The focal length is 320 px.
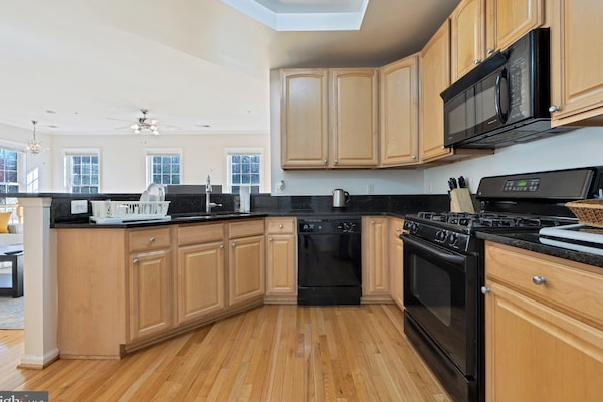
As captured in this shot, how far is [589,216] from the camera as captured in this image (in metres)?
1.01

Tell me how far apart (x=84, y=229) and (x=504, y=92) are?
2520 millimetres

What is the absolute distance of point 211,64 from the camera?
394cm

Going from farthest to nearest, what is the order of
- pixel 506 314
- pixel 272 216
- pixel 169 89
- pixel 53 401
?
pixel 169 89 → pixel 272 216 → pixel 53 401 → pixel 506 314

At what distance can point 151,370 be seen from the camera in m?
1.88

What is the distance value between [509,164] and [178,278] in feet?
8.04

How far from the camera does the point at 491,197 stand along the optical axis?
216 centimetres

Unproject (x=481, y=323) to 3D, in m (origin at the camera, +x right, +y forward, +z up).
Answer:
(0.78, 1.37, -0.53)

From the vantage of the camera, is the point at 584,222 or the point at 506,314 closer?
the point at 584,222

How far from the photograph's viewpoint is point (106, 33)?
3.04 metres

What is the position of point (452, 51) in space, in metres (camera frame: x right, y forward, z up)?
(1.05, 2.21, 1.04)

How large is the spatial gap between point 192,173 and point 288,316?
6031 mm

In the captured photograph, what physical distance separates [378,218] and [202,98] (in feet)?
12.8

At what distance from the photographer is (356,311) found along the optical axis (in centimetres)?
282

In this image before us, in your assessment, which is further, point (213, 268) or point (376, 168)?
point (376, 168)

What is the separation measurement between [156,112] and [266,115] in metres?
2.12

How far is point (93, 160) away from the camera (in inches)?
312

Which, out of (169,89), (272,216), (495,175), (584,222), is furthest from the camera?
(169,89)

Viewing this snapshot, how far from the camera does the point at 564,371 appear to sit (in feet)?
3.10

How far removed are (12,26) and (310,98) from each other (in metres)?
2.80

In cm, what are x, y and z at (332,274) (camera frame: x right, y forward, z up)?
(29, 296, -69)

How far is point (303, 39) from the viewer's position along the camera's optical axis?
2.83 meters

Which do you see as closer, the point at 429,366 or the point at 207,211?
the point at 429,366
